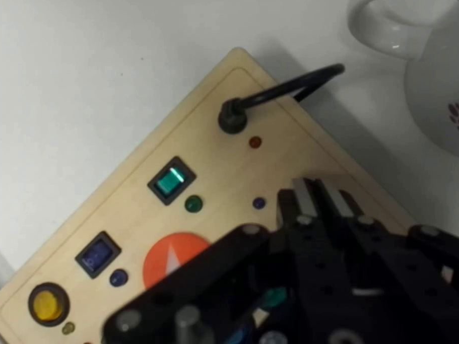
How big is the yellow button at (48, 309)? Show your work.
Real span ≈ 1.6 cm
Endpoints: (37, 294), (56, 319)
Apparent span = √((56 − 37)² + (319 − 294)²) = 31 px
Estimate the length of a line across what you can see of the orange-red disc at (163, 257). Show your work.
Real span ≈ 3.4 cm
Endpoints: (142, 272), (196, 234)
Apparent span = √((196 − 142)² + (272 − 234)²) = 66 px
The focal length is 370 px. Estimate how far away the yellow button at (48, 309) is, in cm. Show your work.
Distance = focal length × real span ÷ apparent span = 370 × 1.6 ÷ 31 = 19.1 cm
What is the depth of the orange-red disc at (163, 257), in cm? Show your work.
Distance = focal length × real span ÷ apparent span = 370 × 3.4 ÷ 66 = 19.1 cm
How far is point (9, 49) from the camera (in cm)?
22.1
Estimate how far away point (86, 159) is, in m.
0.217
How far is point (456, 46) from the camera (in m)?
0.128
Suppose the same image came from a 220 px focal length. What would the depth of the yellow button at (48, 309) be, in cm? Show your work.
Distance = focal length × real span ÷ apparent span = 220 × 1.6 ÷ 31 = 11.4 cm
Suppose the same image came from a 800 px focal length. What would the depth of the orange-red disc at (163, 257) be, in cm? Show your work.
Distance = focal length × real span ÷ apparent span = 800 × 3.4 ÷ 66 = 41.2 cm
